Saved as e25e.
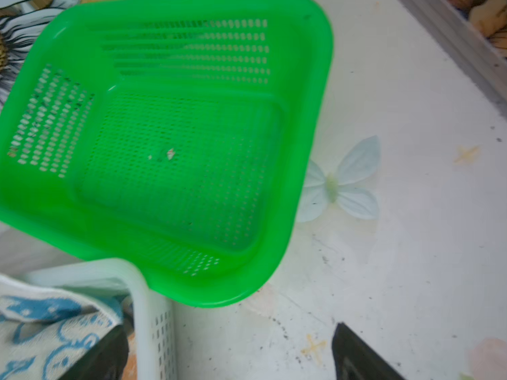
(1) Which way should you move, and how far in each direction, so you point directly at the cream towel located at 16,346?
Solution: left: 21.9 centimetres / down: 13.8 centimetres
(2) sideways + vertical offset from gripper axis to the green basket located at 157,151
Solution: left: 10.0 centimetres / up: 0.8 centimetres
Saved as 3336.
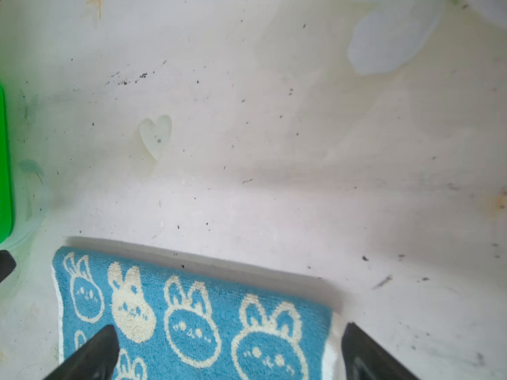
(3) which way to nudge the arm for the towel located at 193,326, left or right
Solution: left
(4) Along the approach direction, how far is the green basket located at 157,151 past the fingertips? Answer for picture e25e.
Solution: 26.4 centimetres
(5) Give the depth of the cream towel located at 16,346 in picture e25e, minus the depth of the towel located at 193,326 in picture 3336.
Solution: 6.3 centimetres
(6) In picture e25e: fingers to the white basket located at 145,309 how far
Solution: 10.6 centimetres
